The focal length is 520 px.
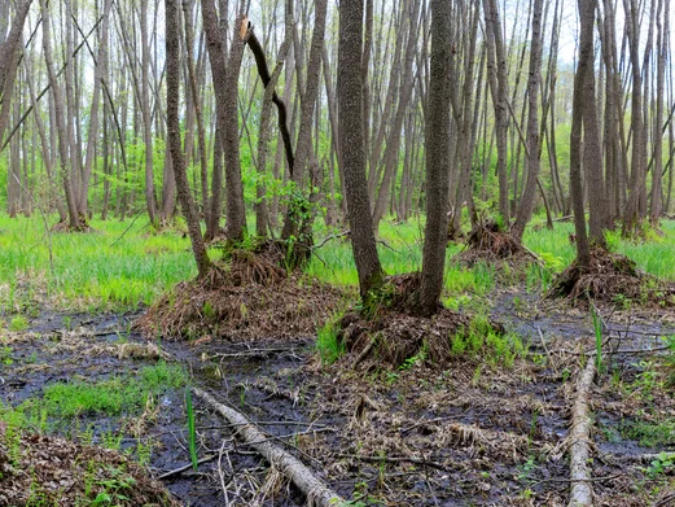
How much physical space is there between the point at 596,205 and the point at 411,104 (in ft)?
40.5

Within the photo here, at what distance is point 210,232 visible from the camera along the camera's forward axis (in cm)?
959

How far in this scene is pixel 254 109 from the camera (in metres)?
24.1

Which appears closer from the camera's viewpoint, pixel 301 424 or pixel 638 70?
pixel 301 424

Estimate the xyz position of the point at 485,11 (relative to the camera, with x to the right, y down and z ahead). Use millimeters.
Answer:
(2471, -4052, 8584)

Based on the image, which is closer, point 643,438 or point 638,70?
point 643,438

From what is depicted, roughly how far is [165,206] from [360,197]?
9.96m

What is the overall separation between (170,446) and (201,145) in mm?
6498

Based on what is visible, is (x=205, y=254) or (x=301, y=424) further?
(x=205, y=254)

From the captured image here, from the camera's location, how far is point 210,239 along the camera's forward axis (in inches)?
375

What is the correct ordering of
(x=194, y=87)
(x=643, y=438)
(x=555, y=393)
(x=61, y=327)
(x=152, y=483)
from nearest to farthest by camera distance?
(x=152, y=483) → (x=643, y=438) → (x=555, y=393) → (x=61, y=327) → (x=194, y=87)

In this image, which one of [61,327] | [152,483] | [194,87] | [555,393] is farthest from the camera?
[194,87]

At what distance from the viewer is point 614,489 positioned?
2.16m

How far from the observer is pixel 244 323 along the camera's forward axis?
5230mm

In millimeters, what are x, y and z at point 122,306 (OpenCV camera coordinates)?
(-2480, 612, 6036)

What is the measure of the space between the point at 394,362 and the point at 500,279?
399 centimetres

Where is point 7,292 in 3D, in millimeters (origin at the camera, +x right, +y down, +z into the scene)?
(-3757, 442, 5984)

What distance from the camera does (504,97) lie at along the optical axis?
347 inches

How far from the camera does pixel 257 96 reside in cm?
2683

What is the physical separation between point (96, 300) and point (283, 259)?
7.19 feet

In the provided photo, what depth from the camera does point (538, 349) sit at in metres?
4.27

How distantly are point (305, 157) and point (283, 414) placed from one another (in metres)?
3.98

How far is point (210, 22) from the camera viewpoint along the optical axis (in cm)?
519
